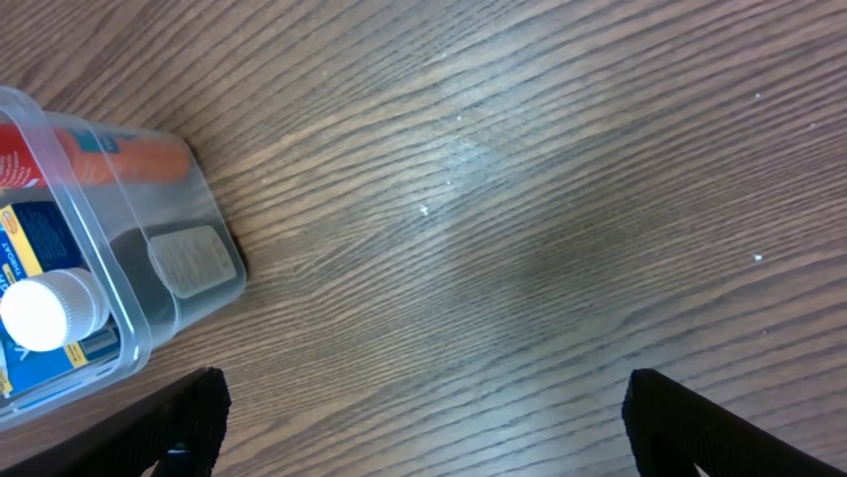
Prompt: Work out how far the gripper fingertips are from the container @ (x=134, y=213). Answer in centimeters. Round it. Don't use digits.
Response: Eighteen centimetres

